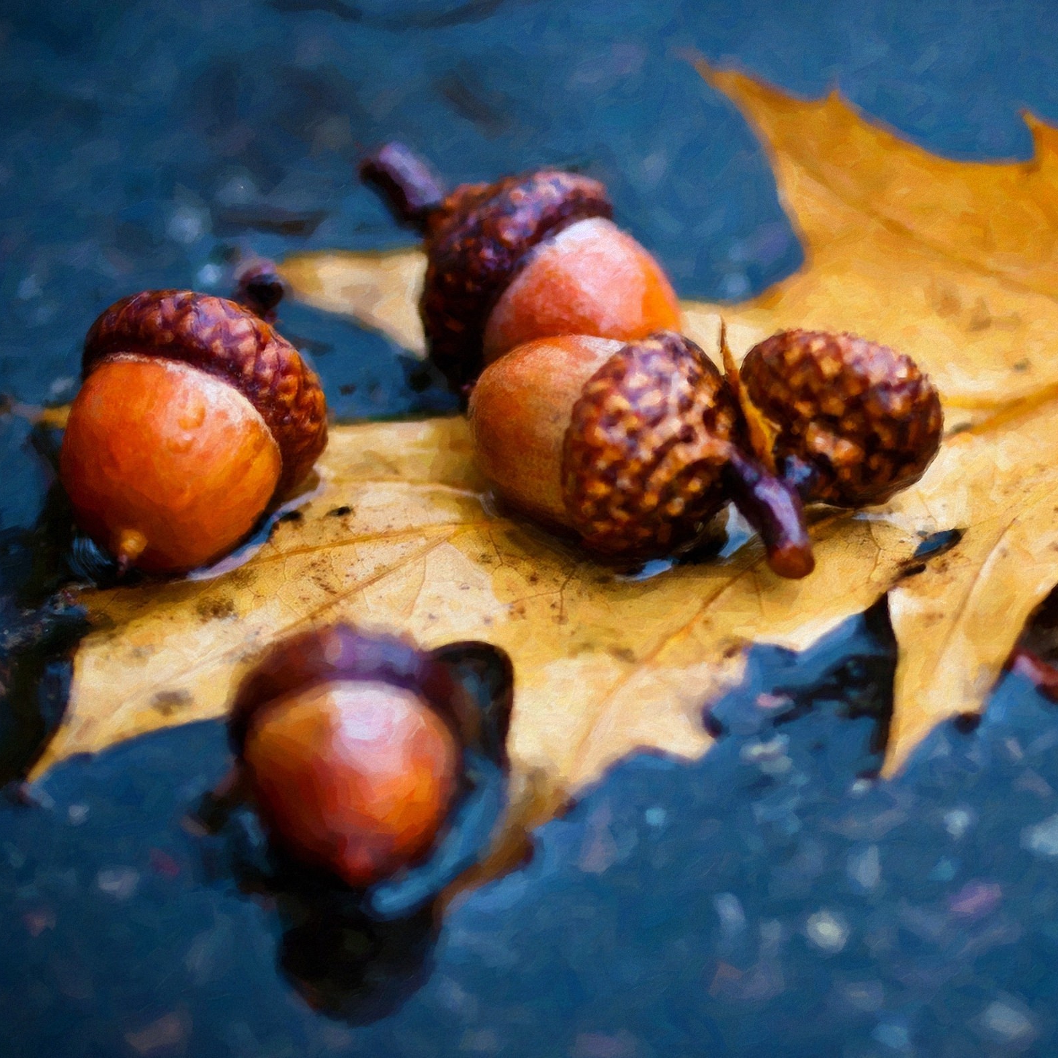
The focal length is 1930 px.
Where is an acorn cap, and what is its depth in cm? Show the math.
Location: (351, 665)
Edges: (246, 674), (459, 680)
Apparent size = √((459 - 246)² + (680 - 674)²) = 213 px
Actual size ≈ 1.2 cm
Depth = focal length · actual size / apparent size = 1930 · 1.2 / 213 = 10.9 cm
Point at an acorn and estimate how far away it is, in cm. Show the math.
Location: (626, 449)
Edges: (475, 385), (803, 520)
Apparent size = √((803 - 475)² + (520 - 385)²) = 355 px
Actual size ≈ 2.2 cm
Depth = focal length · actual size / apparent size = 1930 · 2.2 / 355 = 12.0 cm
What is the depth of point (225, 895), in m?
0.109
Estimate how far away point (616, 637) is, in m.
0.117
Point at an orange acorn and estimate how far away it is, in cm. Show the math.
Location: (518, 260)
Edges: (361, 170), (680, 317)
Apparent size = √((680 - 361)² + (317 - 170)²) = 351 px
Actual size ≈ 2.4 cm
Depth = focal length · actual size / apparent size = 1930 · 2.4 / 351 = 13.2 cm
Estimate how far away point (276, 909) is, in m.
0.108
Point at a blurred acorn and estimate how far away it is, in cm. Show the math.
Location: (351, 750)
Edges: (320, 629), (385, 876)
Apparent size = √((385 - 320)² + (876 - 629)²) = 255 px
Actual size ≈ 1.4 cm
Depth = focal length · actual size / apparent size = 1930 · 1.4 / 255 = 10.6 cm
